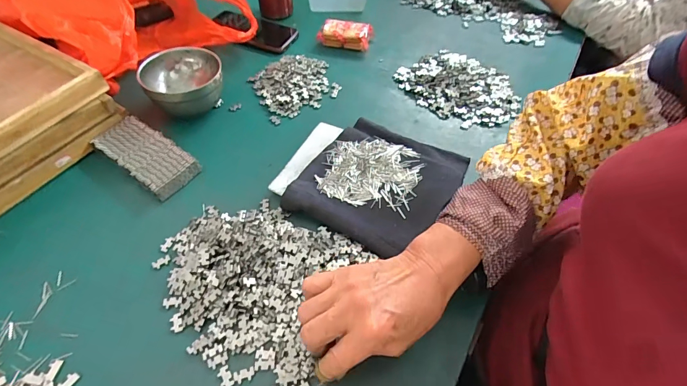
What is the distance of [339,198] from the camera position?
0.427m

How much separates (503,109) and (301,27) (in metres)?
0.392

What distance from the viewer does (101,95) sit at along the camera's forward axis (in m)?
0.453

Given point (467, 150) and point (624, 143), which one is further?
point (467, 150)

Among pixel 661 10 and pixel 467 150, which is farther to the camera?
pixel 661 10

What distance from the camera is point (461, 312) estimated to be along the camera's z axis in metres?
0.371

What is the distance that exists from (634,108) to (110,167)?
55.3 centimetres

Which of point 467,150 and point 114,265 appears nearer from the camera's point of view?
point 114,265

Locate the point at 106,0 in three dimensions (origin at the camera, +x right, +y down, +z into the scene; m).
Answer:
(-0.276, -0.224, 0.421)

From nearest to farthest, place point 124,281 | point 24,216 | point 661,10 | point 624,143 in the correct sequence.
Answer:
point 624,143 < point 124,281 < point 24,216 < point 661,10

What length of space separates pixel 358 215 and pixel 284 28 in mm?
437

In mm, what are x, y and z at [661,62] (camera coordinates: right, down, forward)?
(231, -95, 263)

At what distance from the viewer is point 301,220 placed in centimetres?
41.5

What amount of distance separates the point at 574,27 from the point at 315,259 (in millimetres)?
671

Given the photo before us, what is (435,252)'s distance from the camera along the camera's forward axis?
1.002 ft

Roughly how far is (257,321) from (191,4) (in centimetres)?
56.5

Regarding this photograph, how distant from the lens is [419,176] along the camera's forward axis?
45.0cm

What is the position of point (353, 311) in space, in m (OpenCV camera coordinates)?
(0.008, 0.089, 0.271)

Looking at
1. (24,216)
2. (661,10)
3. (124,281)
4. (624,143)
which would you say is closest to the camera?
(624,143)

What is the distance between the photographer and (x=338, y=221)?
1.327 ft

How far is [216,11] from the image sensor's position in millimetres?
633

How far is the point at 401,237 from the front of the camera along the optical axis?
1.288ft

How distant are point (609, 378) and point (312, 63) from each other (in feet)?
1.796
